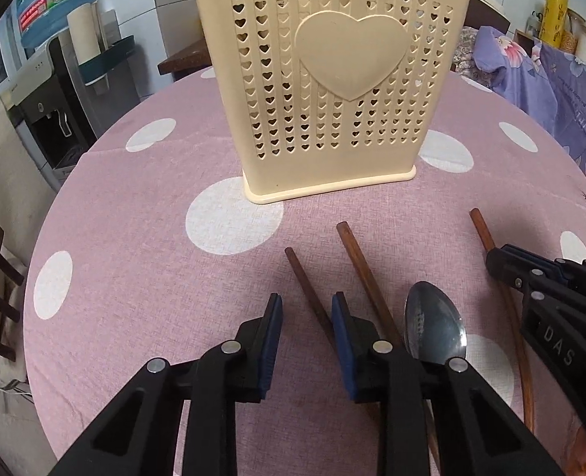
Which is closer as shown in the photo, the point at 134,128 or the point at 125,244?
the point at 125,244

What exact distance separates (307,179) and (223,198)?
0.202 ft

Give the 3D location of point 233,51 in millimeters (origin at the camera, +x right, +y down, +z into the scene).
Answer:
(-27, -80, 84)

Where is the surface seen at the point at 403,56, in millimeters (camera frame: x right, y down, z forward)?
(54, -92, 93)

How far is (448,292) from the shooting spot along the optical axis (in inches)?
4.86

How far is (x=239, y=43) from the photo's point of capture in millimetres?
81

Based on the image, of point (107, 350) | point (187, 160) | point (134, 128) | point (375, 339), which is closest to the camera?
point (375, 339)

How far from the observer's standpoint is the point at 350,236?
0.145m

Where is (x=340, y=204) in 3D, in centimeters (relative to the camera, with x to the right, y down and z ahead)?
(3.2, -2.2, 16.5)

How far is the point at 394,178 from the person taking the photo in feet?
0.559

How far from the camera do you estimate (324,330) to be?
119mm

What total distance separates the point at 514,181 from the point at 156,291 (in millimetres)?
317

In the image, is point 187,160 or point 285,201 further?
point 187,160

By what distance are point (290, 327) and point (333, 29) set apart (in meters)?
0.143

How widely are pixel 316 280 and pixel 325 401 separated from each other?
64mm

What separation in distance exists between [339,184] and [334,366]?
11.6 cm

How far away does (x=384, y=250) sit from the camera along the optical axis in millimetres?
143

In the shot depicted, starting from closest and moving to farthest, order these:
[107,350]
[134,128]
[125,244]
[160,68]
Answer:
[107,350] < [125,244] < [134,128] < [160,68]

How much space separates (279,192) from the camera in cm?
16.7

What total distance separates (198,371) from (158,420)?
0.020 meters

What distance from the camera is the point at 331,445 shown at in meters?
0.086

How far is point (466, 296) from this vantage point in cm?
12.0
